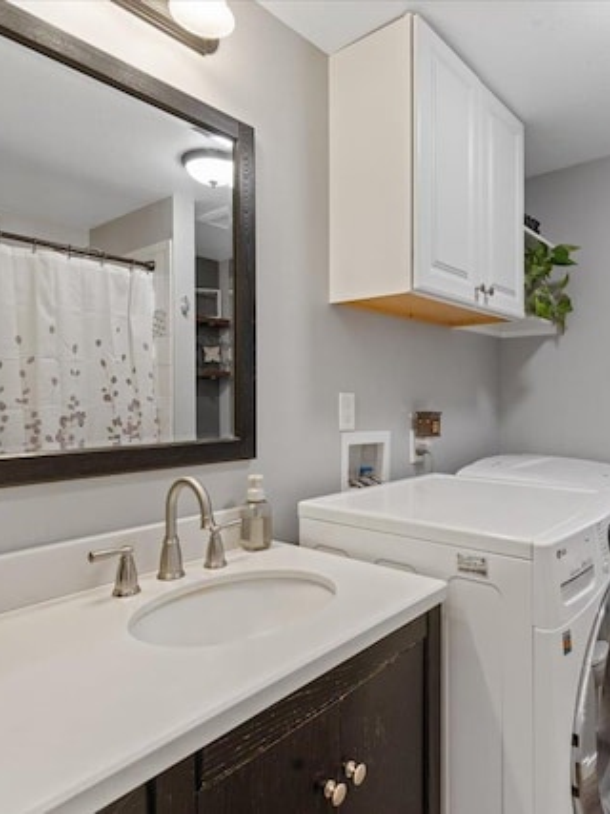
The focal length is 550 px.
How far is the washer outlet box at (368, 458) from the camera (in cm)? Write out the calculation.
Opposite edges: (359, 430), (359, 488)
Physical span ≈ 19.9 cm
Apparent span = 488 - 430 = 58 px
Distance from the camera = focal length · physical span / apparent span = 550 · 19.9 / 58 = 188.7 cm
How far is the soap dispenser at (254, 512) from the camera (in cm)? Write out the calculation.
Opposite edges: (256, 473), (256, 551)
Physical span ≈ 20.2 cm
Apparent span = 551 - 473 = 78 px
Distance from the camera = focal length · physical span / apparent span = 550 · 20.2 / 78 = 142.4 cm
